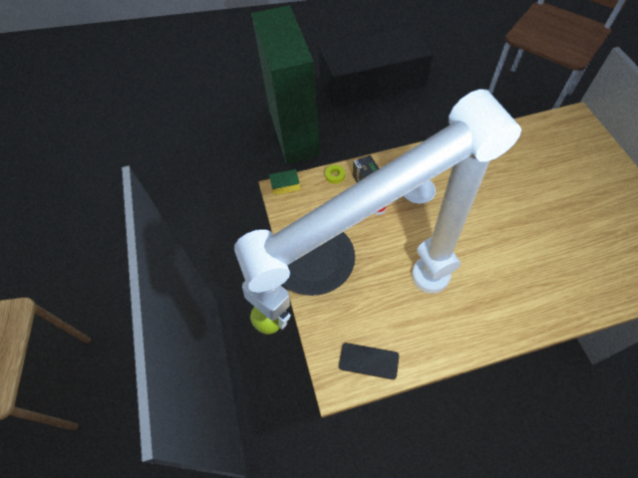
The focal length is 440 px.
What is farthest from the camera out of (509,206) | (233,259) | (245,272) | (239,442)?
(233,259)

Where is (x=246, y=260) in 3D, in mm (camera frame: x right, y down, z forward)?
(-130, 39, 792)

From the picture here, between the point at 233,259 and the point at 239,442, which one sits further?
the point at 233,259

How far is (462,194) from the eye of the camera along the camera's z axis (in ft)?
2.802

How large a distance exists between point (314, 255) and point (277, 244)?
1.729 feet

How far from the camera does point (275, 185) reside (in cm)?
140.1

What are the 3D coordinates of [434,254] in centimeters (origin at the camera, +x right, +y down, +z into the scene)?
(28.8, 3.9, 109.4)

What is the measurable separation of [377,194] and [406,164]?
69 mm

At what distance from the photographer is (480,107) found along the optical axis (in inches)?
27.56

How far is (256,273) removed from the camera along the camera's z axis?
77.3 cm

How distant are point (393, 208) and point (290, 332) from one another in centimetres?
93.0

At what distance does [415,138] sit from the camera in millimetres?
2618

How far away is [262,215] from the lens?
94.06 inches

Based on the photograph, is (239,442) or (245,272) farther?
(239,442)

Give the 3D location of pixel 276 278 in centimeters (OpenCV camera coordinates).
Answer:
(-7.8, 7.2, 80.9)

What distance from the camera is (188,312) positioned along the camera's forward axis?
1512 millimetres

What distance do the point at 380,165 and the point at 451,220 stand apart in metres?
0.577

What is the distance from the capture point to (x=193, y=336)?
4.896 feet

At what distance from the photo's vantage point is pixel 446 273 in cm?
114.8

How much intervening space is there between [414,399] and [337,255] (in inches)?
36.62

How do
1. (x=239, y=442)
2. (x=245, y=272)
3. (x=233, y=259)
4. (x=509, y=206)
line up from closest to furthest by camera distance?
1. (x=245, y=272)
2. (x=509, y=206)
3. (x=239, y=442)
4. (x=233, y=259)

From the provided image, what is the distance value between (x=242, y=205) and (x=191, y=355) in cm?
116.8
